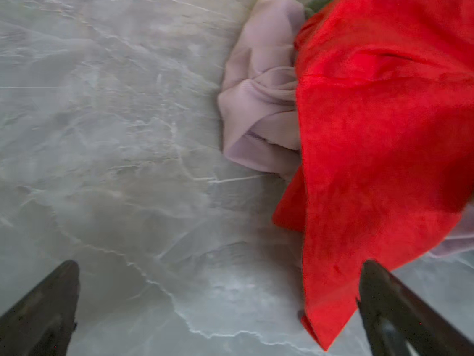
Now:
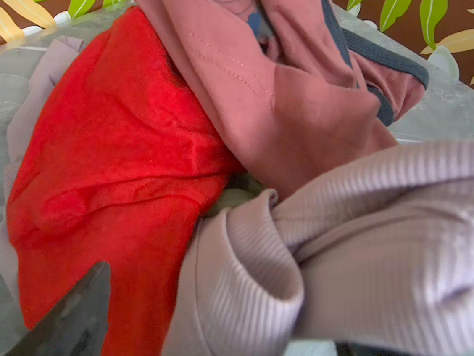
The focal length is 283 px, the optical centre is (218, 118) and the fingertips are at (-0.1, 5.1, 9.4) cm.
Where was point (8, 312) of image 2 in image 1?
[211, 154]
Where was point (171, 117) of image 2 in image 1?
out of view
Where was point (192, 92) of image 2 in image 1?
out of view
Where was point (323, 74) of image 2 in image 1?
out of view
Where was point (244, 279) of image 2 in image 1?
out of view
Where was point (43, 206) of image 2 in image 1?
[352, 54]
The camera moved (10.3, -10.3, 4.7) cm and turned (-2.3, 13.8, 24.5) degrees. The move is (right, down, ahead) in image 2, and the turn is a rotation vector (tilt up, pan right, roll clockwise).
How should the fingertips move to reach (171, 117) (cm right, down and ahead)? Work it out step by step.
In image 1: out of view, so can't triangulate
Estimated depth ≈ 14.9 cm
Right of the camera = (x − centre x) × depth / focal length = (171 − 218) × 14.9 / 283 = -2.5 cm
Down from the camera = (y − centre y) × depth / focal length = (117 − 118) × 14.9 / 283 = -0.1 cm
From the fingertips = (right, down, depth) − fingertips = (-2.5, -0.1, 14.9) − (-0.1, 5.1, 9.4) = (-2.4, -5.2, 5.5) cm
Would closing now pinch that exact spot? no
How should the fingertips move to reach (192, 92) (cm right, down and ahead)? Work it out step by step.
In image 1: out of view, so can't triangulate
Estimated depth ≈ 15.1 cm
Right of the camera = (x − centre x) × depth / focal length = (192 − 218) × 15.1 / 283 = -1.4 cm
Down from the camera = (y − centre y) × depth / focal length = (92 − 118) × 15.1 / 283 = -1.4 cm
From the fingertips = (right, down, depth) − fingertips = (-1.4, -1.4, 15.1) − (-0.1, 5.1, 9.4) = (-1.3, -6.5, 5.7) cm
Would closing now pinch that exact spot? no
